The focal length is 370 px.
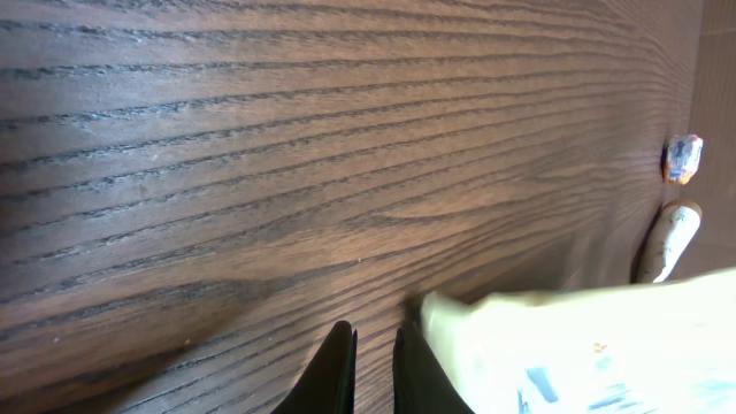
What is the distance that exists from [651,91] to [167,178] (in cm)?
53.4

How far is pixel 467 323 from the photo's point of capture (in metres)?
0.172

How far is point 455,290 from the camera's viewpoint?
0.582 ft

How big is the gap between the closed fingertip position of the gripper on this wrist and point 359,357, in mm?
45

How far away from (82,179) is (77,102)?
15 mm

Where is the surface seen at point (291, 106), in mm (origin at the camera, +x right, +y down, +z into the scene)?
(-22, -28, 105)

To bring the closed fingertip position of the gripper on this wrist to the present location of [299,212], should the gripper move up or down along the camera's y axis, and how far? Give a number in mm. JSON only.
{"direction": "up", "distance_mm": 32}

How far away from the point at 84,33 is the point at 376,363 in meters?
0.131

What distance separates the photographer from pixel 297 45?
0.104 meters

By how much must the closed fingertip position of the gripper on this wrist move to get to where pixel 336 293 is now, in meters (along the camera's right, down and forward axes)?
(-0.010, -0.005, 0.029)

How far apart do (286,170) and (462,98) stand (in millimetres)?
94

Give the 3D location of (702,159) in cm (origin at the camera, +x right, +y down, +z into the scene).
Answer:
(63.0, -9.2, 70.0)

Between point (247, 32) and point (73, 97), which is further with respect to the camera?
point (247, 32)

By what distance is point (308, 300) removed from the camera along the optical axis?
4.59 inches

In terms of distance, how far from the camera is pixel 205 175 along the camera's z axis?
0.296 feet

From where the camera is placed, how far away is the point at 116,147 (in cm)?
7.7

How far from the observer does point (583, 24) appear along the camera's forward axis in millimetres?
257

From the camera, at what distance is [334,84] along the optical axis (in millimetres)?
114

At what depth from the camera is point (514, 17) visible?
0.187 m

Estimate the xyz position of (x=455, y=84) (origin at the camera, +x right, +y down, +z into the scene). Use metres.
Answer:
(0.037, -0.053, 0.159)

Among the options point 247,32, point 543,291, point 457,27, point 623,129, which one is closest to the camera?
point 247,32

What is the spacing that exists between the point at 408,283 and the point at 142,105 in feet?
0.360

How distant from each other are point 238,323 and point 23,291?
0.150 ft

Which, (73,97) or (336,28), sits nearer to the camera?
(73,97)

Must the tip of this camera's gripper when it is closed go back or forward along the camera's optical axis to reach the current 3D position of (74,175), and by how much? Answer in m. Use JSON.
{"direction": "back", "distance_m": 0.023}

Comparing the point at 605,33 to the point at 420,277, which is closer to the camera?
the point at 420,277

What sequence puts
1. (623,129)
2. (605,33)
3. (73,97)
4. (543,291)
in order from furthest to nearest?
1. (623,129)
2. (605,33)
3. (543,291)
4. (73,97)
